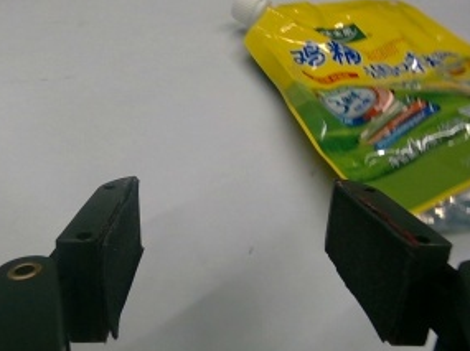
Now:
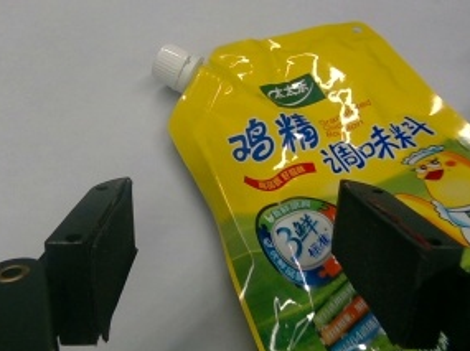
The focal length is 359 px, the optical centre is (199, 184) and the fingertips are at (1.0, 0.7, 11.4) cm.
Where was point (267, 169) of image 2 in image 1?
[320, 71]
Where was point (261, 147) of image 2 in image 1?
[315, 58]
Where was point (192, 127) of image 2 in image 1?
[262, 40]
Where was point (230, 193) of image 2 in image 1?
[293, 73]
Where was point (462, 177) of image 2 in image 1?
out of view
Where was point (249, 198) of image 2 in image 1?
[307, 81]
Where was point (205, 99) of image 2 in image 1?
[272, 27]
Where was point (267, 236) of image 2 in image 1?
[322, 99]
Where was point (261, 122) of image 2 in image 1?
[315, 44]
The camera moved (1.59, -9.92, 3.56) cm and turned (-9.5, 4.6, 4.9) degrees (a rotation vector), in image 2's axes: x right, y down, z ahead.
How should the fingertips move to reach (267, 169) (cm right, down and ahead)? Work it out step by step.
In image 1: (320, 71)
Lens distortion: small
With the camera's turn undone = (320, 71) rotated by (9.5, -4.6, -4.9) degrees = (283, -5)
Shift in y = -5 - 169 = -174 px
Pixels from centre = -5 - 184 = -189 px
Depth = (focal length · move down - pixels from centre · move ahead) / shift = (359 · (-9.92) - (-189) · 3.56) / (-174) = (-3561.28 - (-672.84)) / (-174) = -2888.44 / (-174) = 16.6 cm
Right of the camera = (x - centre x) · depth / focal length = (267 - 199) · 16.6 / 359 = 3.1 cm
Down from the camera = (y - centre y) · depth / focal length = (169 - 184) · 16.6 / 359 = -0.7 cm
Offset = (right, down, depth) - fingertips = (3.1, -0.7, 16.6) - (1.0, 0.7, 11.4) = (2.1, -1.4, 5.2) cm
Is that point where the fingertips would close? no
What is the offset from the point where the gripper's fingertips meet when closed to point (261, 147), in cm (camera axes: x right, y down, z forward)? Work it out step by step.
In image 1: (315, 58)
Lens distortion: small
With the camera's turn undone = (315, 58) rotated by (9.5, -4.6, -4.9) degrees = (277, -19)
Shift in y = -19 - 147 = -166 px
Pixels from centre = -19 - 184 = -203 px
Depth = (focal length · move down - pixels from centre · move ahead) / shift = (359 · (-9.92) - (-203) · 3.56) / (-166) = (-3561.28 - (-722.68)) / (-166) = -2838.6 / (-166) = 17.1 cm
Right of the camera = (x - centre x) · depth / focal length = (261 - 199) · 17.1 / 359 = 3.0 cm
Down from the camera = (y - centre y) · depth / focal length = (147 - 184) · 17.1 / 359 = -1.8 cm
Offset = (right, down, depth) - fingertips = (3.0, -1.8, 17.1) - (1.0, 0.7, 11.4) = (2.0, -2.5, 5.7) cm
Is that point where the fingertips would close? no
